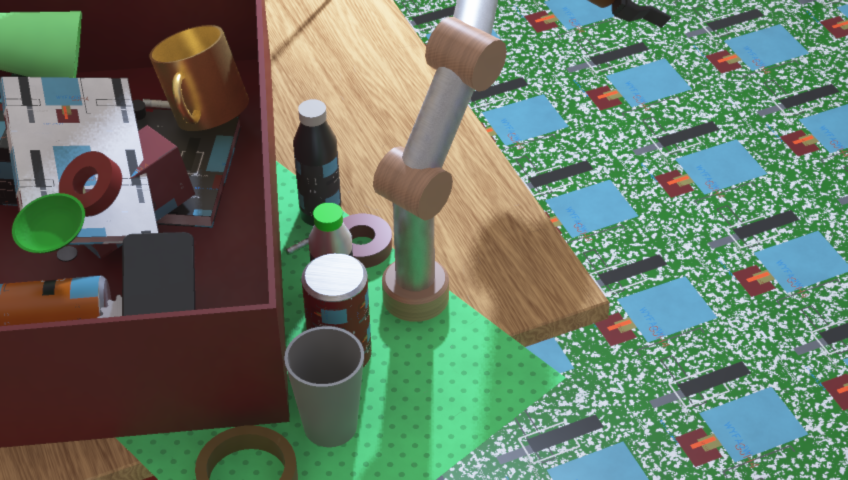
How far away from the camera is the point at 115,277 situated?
5.640ft

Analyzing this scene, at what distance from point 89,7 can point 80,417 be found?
0.597m

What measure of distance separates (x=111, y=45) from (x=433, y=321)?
0.594m

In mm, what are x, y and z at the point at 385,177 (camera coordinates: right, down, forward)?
(-39, -63, 1557)

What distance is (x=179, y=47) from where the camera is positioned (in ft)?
6.116

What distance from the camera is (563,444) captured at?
2.347 meters

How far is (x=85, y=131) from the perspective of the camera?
5.581 ft

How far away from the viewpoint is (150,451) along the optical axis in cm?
155.1

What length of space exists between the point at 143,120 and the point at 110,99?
0.479ft

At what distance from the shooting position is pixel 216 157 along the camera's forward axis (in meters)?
1.831

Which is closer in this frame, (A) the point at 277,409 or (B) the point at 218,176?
(A) the point at 277,409

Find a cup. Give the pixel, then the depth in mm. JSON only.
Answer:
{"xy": [326, 365], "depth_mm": 1550}

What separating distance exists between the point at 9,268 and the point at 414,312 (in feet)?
1.510

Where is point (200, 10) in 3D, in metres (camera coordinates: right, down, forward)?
(-0.277, -0.285, 1.930)

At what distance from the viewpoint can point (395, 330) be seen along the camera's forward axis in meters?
1.661

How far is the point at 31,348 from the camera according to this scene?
1.460 m

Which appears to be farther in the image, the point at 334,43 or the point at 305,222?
the point at 334,43

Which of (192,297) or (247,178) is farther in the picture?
(247,178)
